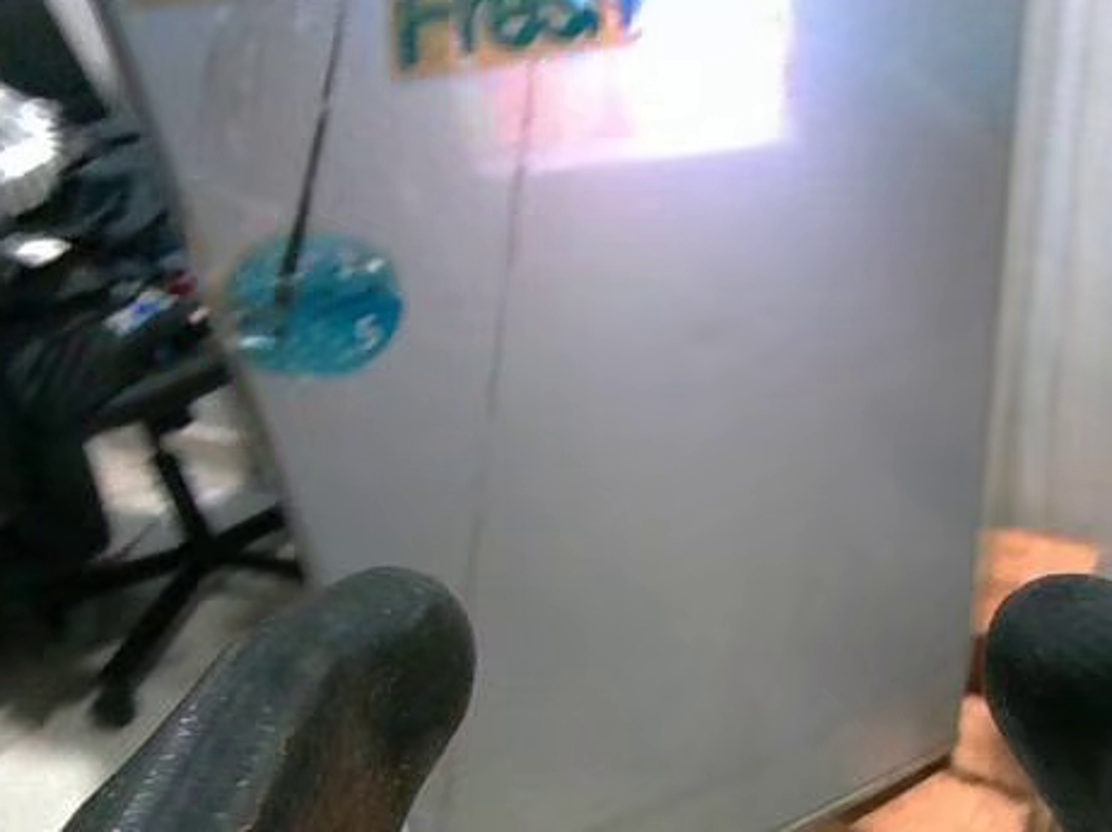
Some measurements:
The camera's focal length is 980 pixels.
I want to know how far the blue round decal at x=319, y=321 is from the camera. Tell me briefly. About 17.0 inches from the camera.
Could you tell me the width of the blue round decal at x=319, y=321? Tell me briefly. About 2.9 inches, judging by the image.
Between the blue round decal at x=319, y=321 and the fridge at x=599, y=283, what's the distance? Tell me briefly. The distance is about 5.5 inches.
